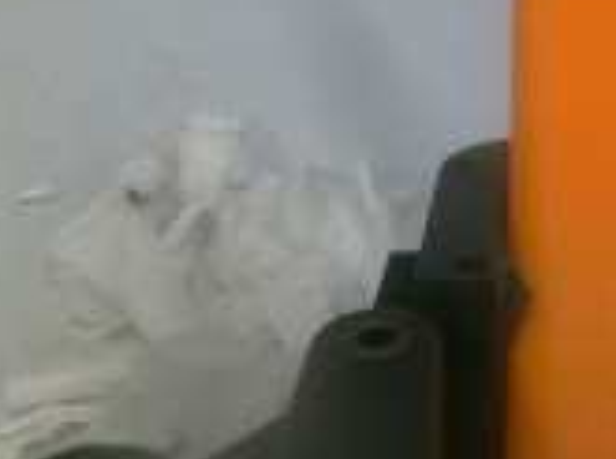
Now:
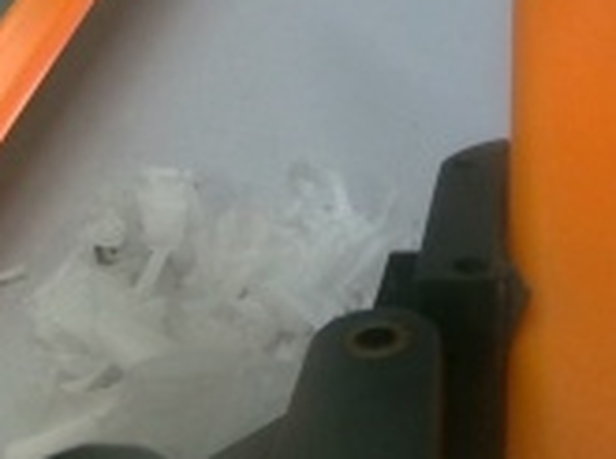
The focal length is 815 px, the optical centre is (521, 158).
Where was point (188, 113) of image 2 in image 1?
[244, 56]
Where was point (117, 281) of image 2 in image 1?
[146, 227]
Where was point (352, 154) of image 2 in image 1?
[406, 137]
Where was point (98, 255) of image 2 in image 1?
[131, 196]
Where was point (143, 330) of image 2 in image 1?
[165, 288]
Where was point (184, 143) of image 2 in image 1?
[236, 88]
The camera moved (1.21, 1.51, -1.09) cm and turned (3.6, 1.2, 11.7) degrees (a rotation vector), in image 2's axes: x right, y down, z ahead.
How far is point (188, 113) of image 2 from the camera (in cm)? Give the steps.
In image 1: (244, 56)
Lens distortion: small
Without the rotation = (244, 56) rotated by (-3.6, -1.2, -11.7) degrees = (216, 167)
Shift in y = 167 − 113 = 54 px
Pixels from centre = 167 − 158 = 9 px
Depth = (focal length × move down − pixels from centre × move ahead) ÷ shift = (815 × 1.51 − 9 × (-1.09)) ÷ 54 = (1230.65 − (-9.81)) ÷ 54 = 1240.46 ÷ 54 = 23.0 cm
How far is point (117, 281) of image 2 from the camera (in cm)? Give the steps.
In image 1: (146, 227)
Lens distortion: small
Without the rotation = (146, 227) rotated by (-3.6, -1.2, -11.7) degrees = (149, 358)
Shift in y = 358 − 281 = 77 px
Pixels from centre = 358 − 158 = 200 px
Depth = (focal length × move down − pixels from centre × move ahead) ÷ shift = (815 × 1.51 − 200 × (-1.09)) ÷ 77 = (1230.65 − (-218)) ÷ 77 = 1448.65 ÷ 77 = 18.8 cm
